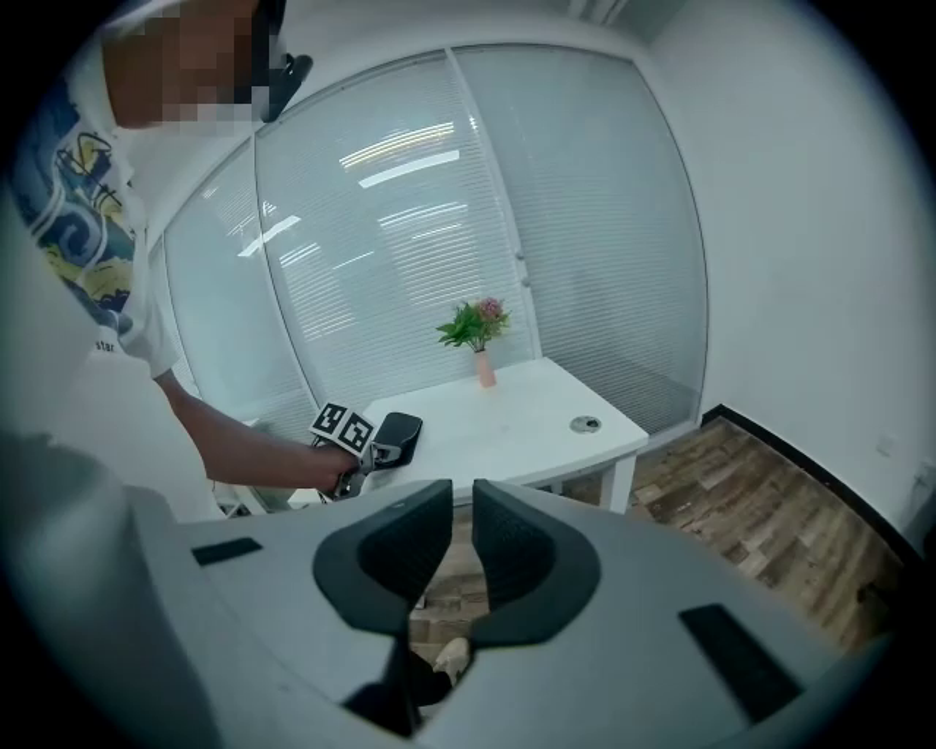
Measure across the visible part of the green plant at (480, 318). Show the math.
Physical size ≈ 21.1 cm
Endpoints: (454, 345), (498, 301)
Size in pixels = sqrt((498 - 454)^2 + (345 - 301)^2) = 62 px
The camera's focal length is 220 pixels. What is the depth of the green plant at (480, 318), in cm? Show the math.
Depth = focal length * physical size / size in pixels = 220 * 21.1 / 62 = 74.9 cm
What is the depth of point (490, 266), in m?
0.843
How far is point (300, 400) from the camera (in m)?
1.026
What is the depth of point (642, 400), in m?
1.006
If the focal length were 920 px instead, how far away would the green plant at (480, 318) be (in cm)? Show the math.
Depth = focal length * physical size / size in pixels = 920 * 21.1 / 62 = 313.1 cm
